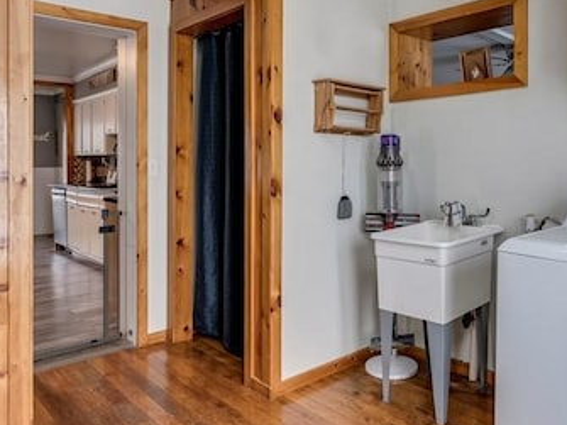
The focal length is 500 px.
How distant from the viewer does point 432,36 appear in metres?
3.05

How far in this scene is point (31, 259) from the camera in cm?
200

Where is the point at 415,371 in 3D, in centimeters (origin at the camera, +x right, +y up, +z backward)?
(75, -88, -287)

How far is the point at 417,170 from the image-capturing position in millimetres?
2962

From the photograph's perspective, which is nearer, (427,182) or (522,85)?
(522,85)

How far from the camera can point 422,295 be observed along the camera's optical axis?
230 centimetres

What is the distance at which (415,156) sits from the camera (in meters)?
2.96

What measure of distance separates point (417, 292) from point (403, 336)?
892mm

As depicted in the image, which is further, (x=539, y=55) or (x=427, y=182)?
(x=427, y=182)

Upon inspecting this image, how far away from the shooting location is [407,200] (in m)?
3.04

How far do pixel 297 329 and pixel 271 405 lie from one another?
0.38 metres

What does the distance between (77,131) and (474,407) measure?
6379 mm

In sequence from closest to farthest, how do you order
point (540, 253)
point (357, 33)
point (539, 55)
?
1. point (540, 253)
2. point (539, 55)
3. point (357, 33)

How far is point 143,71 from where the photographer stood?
130 inches

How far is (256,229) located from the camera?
8.94 ft

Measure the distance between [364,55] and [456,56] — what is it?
2.14 m

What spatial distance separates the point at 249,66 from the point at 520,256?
1674mm

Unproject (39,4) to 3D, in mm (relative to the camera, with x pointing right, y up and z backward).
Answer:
(-1351, 1175, -2863)

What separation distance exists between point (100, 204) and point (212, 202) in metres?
2.58

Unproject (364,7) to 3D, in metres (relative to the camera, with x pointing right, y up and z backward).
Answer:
(0.49, 1.24, -2.88)

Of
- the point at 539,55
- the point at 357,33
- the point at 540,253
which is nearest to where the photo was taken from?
the point at 540,253

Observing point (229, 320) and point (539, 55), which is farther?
point (229, 320)

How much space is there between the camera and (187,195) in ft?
11.4
